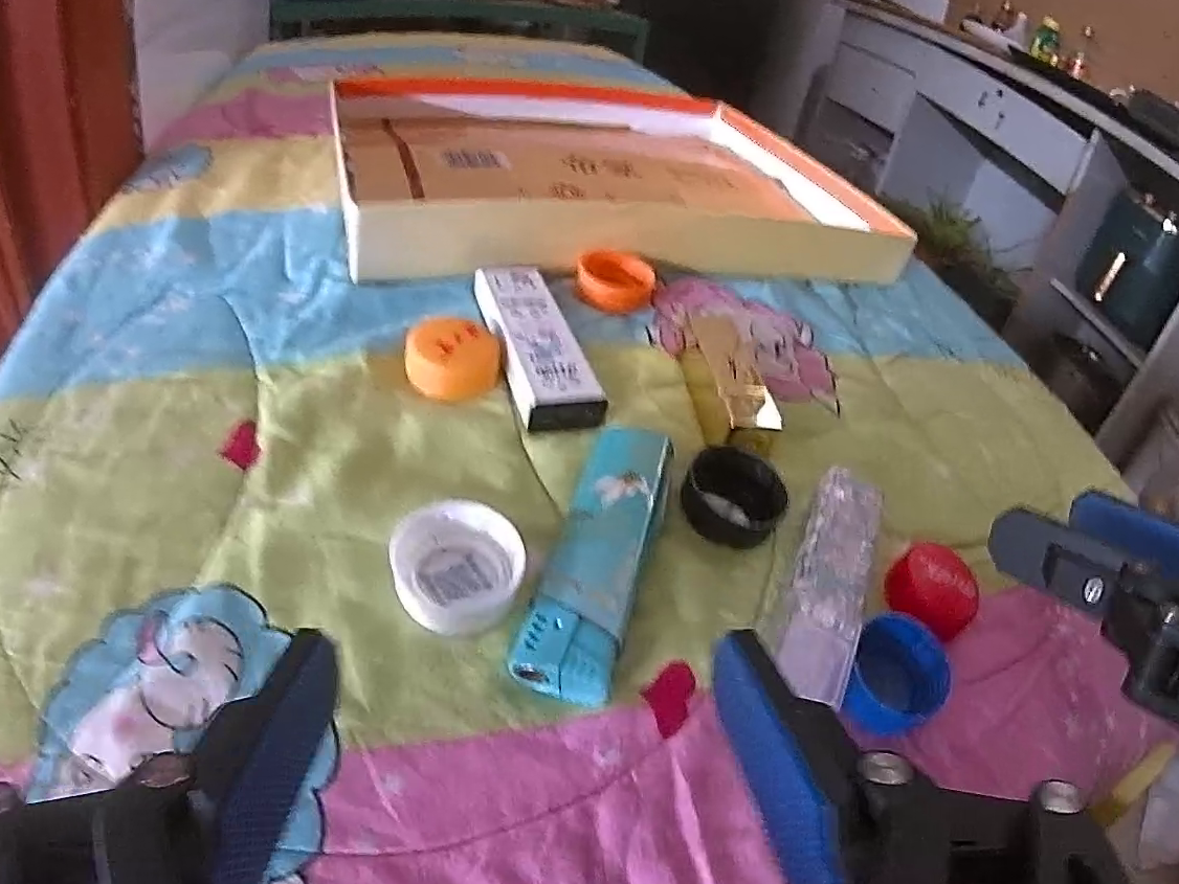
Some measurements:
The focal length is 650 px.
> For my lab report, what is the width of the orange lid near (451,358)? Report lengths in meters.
0.03 meters.
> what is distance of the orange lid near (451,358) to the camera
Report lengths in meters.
0.19 meters.
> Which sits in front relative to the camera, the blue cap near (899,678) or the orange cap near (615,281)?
The blue cap.
